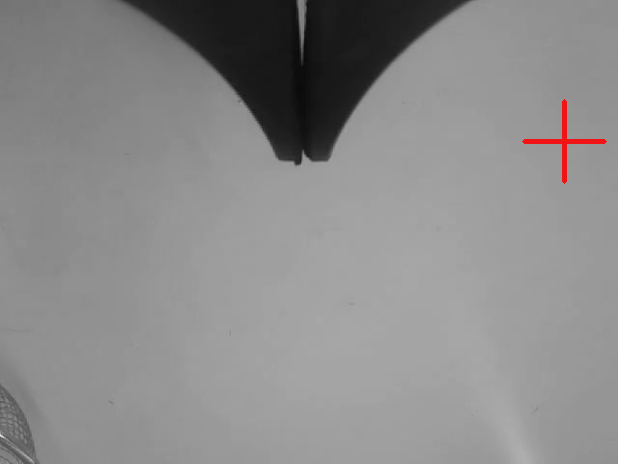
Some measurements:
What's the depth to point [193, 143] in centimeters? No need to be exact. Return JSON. {"estimate_cm": 23}
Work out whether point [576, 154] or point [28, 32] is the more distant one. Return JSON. {"estimate": "point [576, 154]"}
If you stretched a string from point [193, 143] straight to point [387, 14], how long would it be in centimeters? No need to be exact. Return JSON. {"estimate_cm": 19}
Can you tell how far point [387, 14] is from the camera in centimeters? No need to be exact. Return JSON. {"estimate_cm": 6}
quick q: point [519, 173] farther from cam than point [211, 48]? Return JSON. {"estimate": true}
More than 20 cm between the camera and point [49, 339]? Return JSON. {"estimate": true}
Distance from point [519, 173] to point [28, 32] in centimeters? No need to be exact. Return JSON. {"estimate_cm": 24}
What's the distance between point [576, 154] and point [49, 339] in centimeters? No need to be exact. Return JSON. {"estimate_cm": 34}
